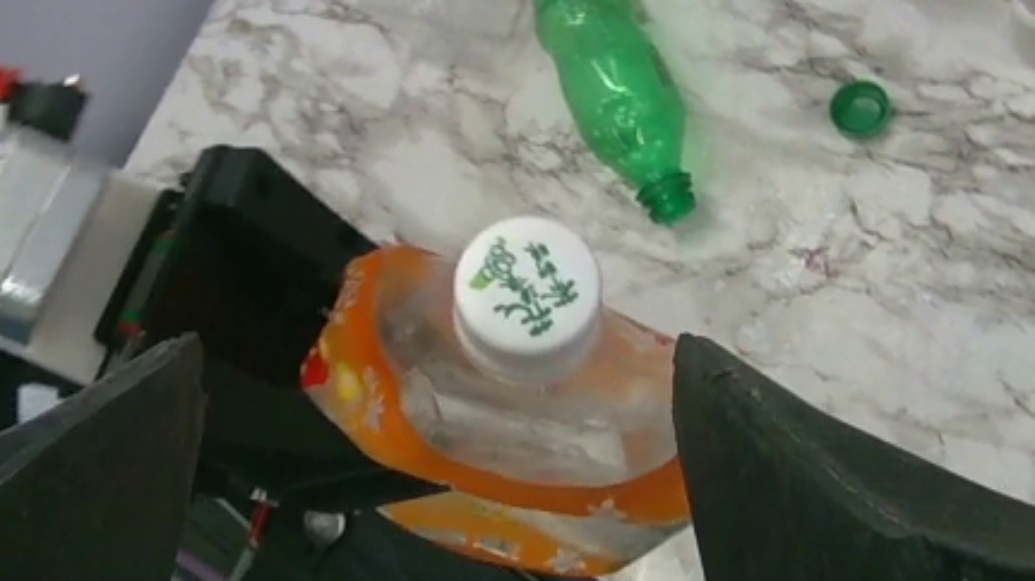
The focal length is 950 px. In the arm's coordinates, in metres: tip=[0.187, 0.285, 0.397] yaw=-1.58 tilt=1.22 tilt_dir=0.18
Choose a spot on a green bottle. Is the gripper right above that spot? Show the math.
Green bottle: at (615, 80)
Where the gripper would land: (621, 416)
Error right in the image ≈ -0.074 m
Error up in the image ≈ 0.212 m
Image right, in the arm's axes = (cos(yaw), sin(yaw)) = (cos(-1.58), sin(-1.58)) = (-0.009, -1.000)
Image up, in the arm's axes = (-sin(yaw), cos(yaw)) = (1.000, -0.009)
Move = error right × image right + error up × image up = -0.074 × (-0.009, -1.000) + 0.212 × (1.000, -0.009) = (0.213, 0.072) m
New position = tip + move = (0.187, 0.285) + (0.213, 0.072) = (0.400, 0.357) m
Length of the move = √(0.213² + 0.072²) = 0.225 m
Lined up (within 0.02 m)? 0.225 ≥ 0.02, so no
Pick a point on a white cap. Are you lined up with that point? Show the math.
White cap: at (529, 277)
Where the gripper would land: (621, 416)
Error right in the image ≈ 0.002 m
Error up in the image ≈ 0.021 m
Image right, in the arm's axes = (cos(yaw), sin(yaw)) = (cos(-1.58), sin(-1.58)) = (-0.009, -1.000)
Image up, in the arm's axes = (-sin(yaw), cos(yaw)) = (1.000, -0.009)
Move = error right × image right + error up × image up = 0.002 × (-0.009, -1.000) + 0.021 × (1.000, -0.009) = (0.021, -0.002) m
New position = tip + move = (0.187, 0.285) + (0.021, -0.002) = (0.208, 0.283) m
Length of the move = √(0.021² + (-0.002)²) = 0.021 m
Lined up (within 0.02 m)? 0.021 ≥ 0.02, so no
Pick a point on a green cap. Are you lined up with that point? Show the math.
Green cap: at (860, 104)
Where the gripper would land: (621, 416)
Error right in the image ≈ 0.045 m
Error up in the image ≈ 0.188 m
Image right, in the arm's axes = (cos(yaw), sin(yaw)) = (cos(-1.58), sin(-1.58)) = (-0.009, -1.000)
Image up, in the arm's axes = (-sin(yaw), cos(yaw)) = (1.000, -0.009)
Move = error right × image right + error up × image up = 0.045 × (-0.009, -1.000) + 0.188 × (1.000, -0.009) = (0.188, -0.047) m
New position = tip + move = (0.187, 0.285) + (0.188, -0.047) = (0.375, 0.238) m
Length of the move = √(0.188² + (-0.047)²) = 0.194 m
Lined up (within 0.02 m)? 0.194 ≥ 0.02, so no
